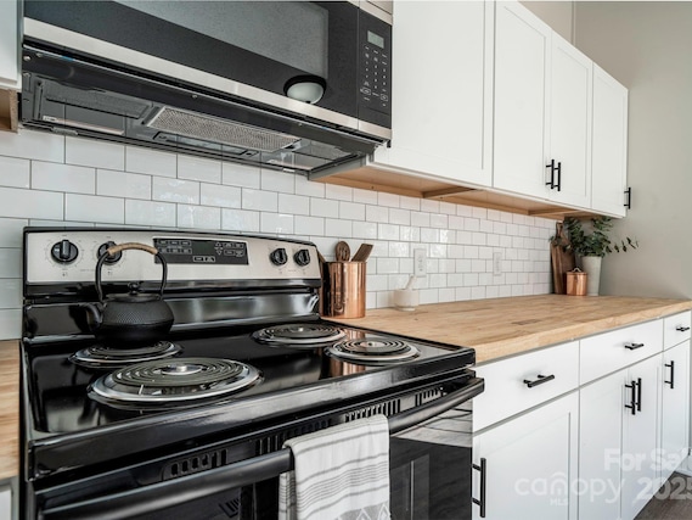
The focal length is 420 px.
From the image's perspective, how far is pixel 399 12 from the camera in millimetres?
1313

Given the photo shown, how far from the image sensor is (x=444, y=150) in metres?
1.46

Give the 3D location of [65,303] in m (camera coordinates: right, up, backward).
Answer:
(-0.64, -0.10, -0.95)

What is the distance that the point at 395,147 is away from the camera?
1.32 metres

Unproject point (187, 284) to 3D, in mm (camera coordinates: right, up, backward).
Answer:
(-419, -64, -1102)

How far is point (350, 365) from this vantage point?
81 cm

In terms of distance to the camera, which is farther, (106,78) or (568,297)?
(568,297)

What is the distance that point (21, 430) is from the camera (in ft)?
1.71

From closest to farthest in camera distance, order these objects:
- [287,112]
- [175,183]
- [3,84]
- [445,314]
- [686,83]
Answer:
1. [3,84]
2. [287,112]
3. [175,183]
4. [445,314]
5. [686,83]

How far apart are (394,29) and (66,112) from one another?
0.94 meters

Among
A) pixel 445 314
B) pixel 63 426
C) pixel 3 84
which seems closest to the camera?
pixel 63 426

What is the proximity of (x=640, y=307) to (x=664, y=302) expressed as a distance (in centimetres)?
42

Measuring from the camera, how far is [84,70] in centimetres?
77

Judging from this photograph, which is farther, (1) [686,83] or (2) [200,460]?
(1) [686,83]

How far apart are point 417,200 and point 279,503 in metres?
1.47

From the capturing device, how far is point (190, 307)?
3.65ft

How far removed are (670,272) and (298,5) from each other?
2.51m

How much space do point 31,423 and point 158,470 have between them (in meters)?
0.16

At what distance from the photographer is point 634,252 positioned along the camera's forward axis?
2567mm

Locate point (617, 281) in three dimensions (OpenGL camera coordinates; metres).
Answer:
(1.70, -0.14, -2.65)

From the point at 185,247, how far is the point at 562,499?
1.39 meters

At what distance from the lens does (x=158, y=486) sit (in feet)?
1.68

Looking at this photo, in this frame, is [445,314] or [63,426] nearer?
[63,426]
